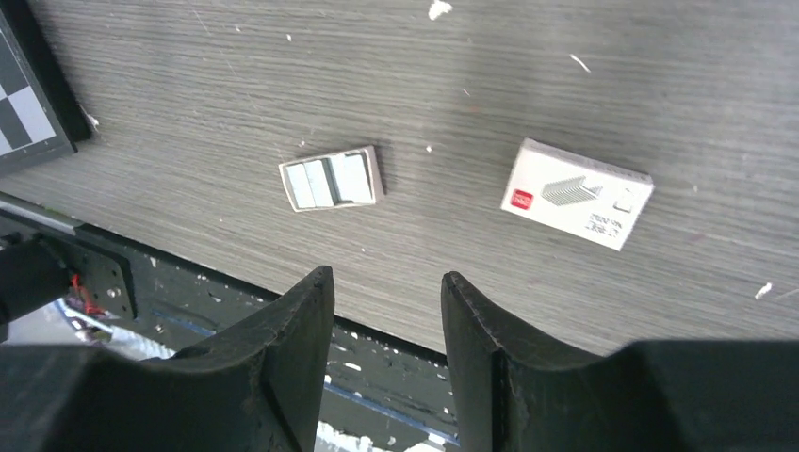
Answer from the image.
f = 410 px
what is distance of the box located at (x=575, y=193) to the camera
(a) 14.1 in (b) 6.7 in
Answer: b
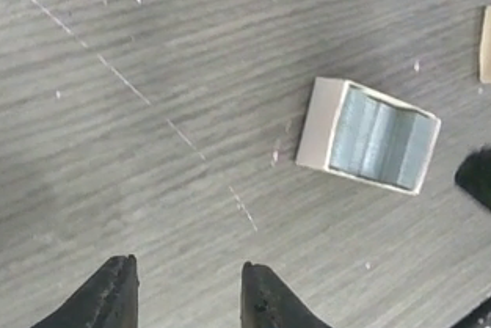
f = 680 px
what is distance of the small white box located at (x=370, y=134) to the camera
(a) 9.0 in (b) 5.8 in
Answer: a
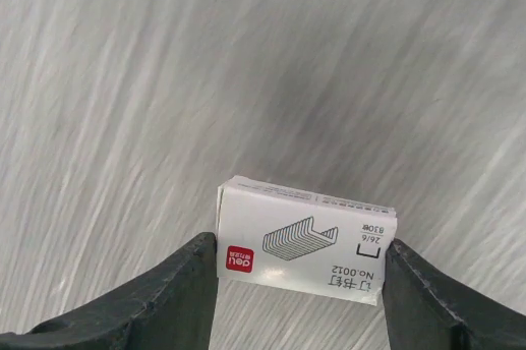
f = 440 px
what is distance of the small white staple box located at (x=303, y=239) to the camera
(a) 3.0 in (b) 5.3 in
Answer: b
